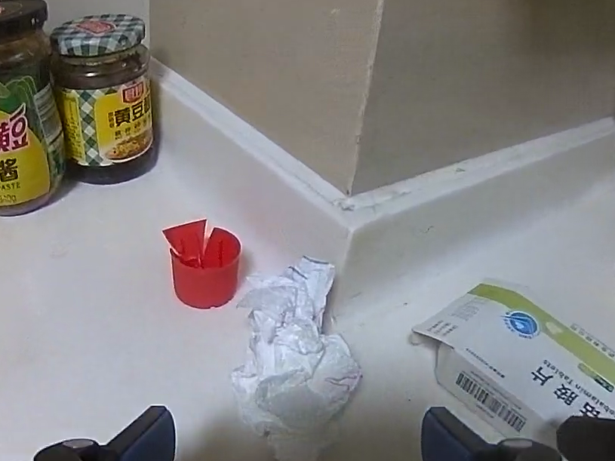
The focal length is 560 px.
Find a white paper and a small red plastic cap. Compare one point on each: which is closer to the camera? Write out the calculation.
White paper: at (299, 376), depth ≈ 21.1 cm
Small red plastic cap: at (203, 263), depth ≈ 28.2 cm
Comparison: 21.1 < 28.2
Answer: white paper
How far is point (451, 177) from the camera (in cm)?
28.6
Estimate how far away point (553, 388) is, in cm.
22.3
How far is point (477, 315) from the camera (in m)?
0.253
